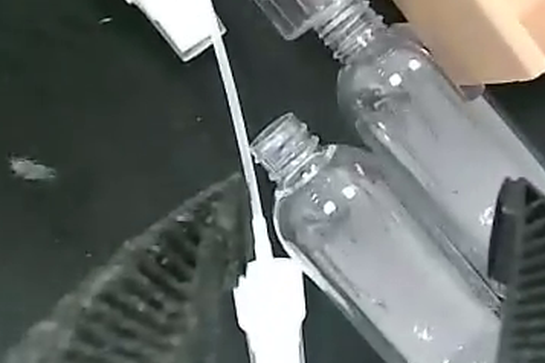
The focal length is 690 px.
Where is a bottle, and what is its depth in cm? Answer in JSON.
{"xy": [403, 287], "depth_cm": 21.4}
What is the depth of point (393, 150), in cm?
22.0
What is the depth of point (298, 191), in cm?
21.1
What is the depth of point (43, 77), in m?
0.218
